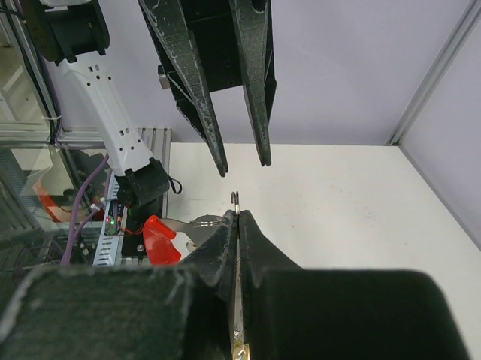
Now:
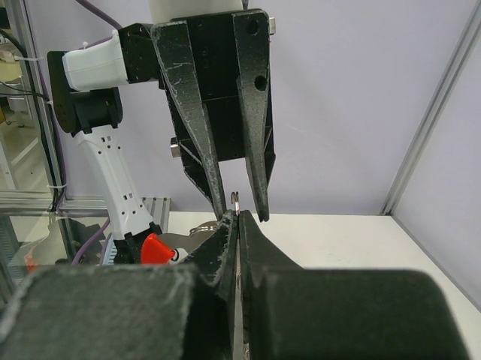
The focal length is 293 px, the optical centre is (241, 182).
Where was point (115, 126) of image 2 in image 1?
[102, 52]
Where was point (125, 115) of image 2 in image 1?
[110, 37]
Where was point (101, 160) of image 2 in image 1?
[91, 93]
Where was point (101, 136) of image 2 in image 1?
[88, 65]
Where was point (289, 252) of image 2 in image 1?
[292, 183]
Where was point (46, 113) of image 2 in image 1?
[24, 35]
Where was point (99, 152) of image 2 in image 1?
[88, 84]
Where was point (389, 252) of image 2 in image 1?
[392, 183]
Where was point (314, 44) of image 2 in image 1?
out of view
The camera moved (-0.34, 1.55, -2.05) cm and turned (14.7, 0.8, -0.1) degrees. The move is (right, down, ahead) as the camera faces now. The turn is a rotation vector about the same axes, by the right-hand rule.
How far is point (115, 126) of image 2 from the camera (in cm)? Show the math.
In image 1: (102, 52)
Lens distortion: small
Corrected for the turn = (102, 52) rotated by (-14.7, -0.8, 0.1) degrees = (108, 134)
Shift in y = 134 - 126 = 8 px, too small to triangulate
Estimated depth ≈ 49.9 cm
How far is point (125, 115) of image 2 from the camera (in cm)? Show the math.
In image 1: (110, 37)
Lens distortion: small
Corrected for the turn = (110, 37) rotated by (-14.7, -0.8, 0.1) degrees = (117, 121)
Shift in x = 117 - 125 = -8 px, too small to triangulate
Estimated depth ≈ 72.4 cm
